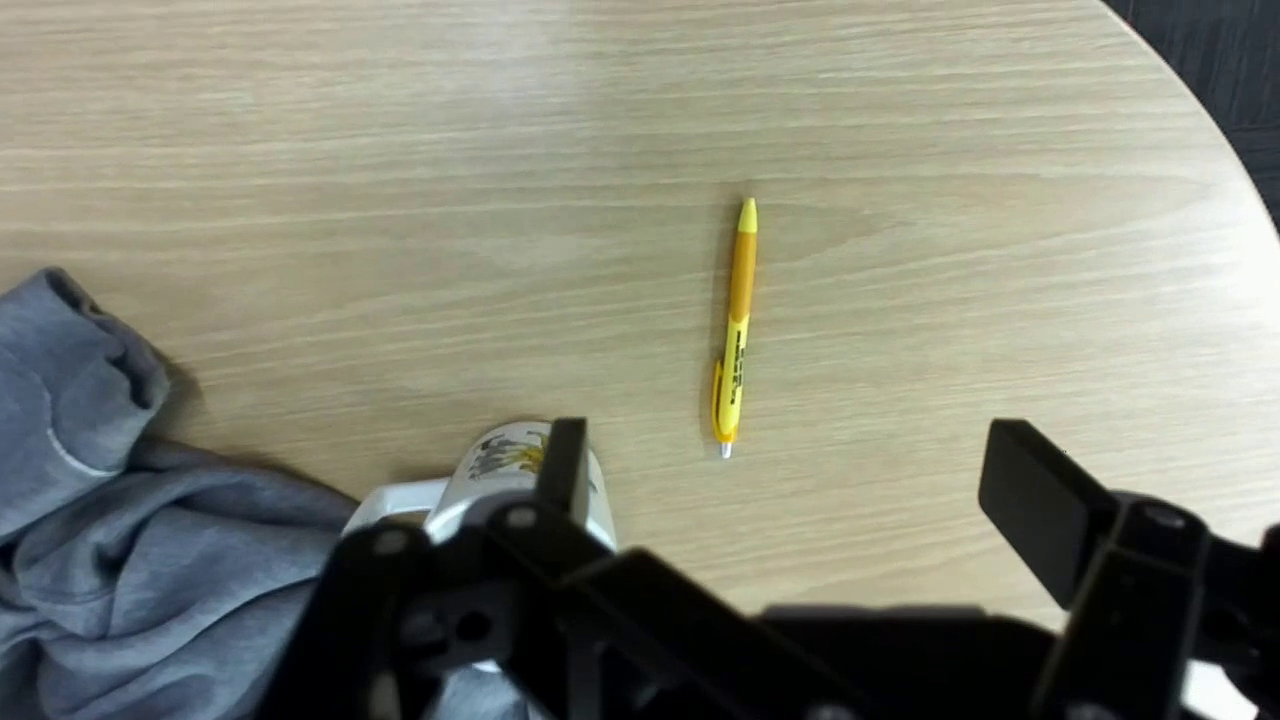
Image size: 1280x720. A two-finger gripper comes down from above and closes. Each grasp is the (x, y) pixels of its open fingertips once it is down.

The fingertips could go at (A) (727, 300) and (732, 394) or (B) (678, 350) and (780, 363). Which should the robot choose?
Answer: B

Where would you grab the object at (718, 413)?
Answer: [[702, 336], [764, 336]]

